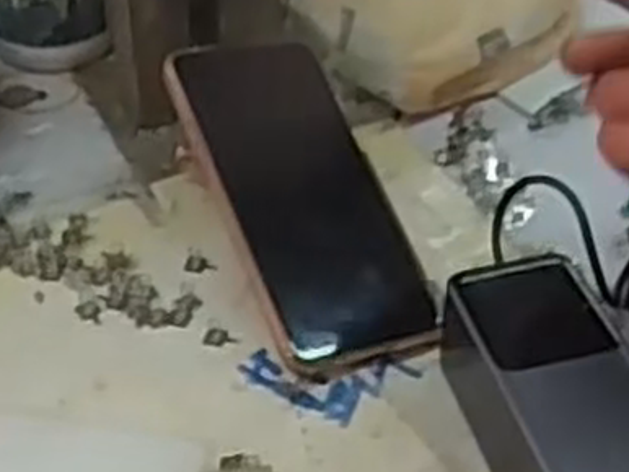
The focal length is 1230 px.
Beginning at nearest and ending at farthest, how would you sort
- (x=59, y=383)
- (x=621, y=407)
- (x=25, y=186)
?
(x=621, y=407), (x=59, y=383), (x=25, y=186)

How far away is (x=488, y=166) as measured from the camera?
0.602 metres

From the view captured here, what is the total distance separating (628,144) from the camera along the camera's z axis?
0.424 metres

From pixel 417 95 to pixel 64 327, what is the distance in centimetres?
21.3

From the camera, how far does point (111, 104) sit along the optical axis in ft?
2.062

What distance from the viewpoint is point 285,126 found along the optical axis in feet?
1.764

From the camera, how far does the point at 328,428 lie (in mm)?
481

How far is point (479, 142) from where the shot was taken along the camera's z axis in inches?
24.32

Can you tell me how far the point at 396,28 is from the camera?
60.1 cm

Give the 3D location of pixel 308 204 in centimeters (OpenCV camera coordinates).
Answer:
(-0.2, -1.4, 53.0)

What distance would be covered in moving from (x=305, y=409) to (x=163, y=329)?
7.3 centimetres

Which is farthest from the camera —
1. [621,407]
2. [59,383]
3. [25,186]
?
[25,186]

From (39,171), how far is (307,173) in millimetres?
137

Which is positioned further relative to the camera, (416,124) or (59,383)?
(416,124)

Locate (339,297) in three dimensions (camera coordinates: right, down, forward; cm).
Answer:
(1.0, 2.5, 51.3)

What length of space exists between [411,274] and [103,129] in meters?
0.183

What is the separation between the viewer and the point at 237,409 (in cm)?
48.6

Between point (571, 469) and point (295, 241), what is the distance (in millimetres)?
157

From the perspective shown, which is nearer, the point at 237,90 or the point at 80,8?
the point at 237,90

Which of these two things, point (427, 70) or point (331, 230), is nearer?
point (331, 230)

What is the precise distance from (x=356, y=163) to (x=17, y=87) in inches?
7.85

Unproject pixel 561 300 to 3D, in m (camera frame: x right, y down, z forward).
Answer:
(0.095, 0.025, 0.476)

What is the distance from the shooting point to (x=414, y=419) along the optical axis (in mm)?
488
